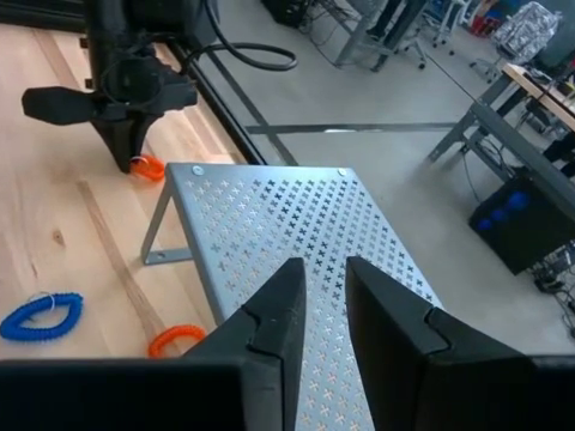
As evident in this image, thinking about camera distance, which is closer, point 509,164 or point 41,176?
point 41,176

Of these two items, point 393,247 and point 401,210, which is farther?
point 401,210

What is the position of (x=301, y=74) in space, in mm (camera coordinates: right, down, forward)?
(104, -1059, 2935)

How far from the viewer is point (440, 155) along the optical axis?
2.995m

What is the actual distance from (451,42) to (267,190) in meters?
5.506

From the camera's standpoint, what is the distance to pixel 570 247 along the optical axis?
7.394 ft

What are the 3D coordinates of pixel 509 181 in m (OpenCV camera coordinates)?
(1.387, -0.214, 2.399)

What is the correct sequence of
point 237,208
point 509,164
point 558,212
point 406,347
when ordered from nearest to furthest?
point 406,347 → point 237,208 → point 558,212 → point 509,164

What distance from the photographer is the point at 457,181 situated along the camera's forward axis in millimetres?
2963

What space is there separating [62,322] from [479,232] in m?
2.718

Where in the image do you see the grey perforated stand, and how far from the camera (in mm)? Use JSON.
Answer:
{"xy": [310, 234], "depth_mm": 347}

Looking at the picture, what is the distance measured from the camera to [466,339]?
0.061 metres

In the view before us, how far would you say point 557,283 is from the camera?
2.523 metres

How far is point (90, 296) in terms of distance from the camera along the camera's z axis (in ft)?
1.188

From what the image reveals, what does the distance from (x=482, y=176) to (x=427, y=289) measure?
10.284 feet

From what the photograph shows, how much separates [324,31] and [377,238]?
3.480 m

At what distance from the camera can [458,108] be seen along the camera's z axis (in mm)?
4099

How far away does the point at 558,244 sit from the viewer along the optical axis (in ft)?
7.327
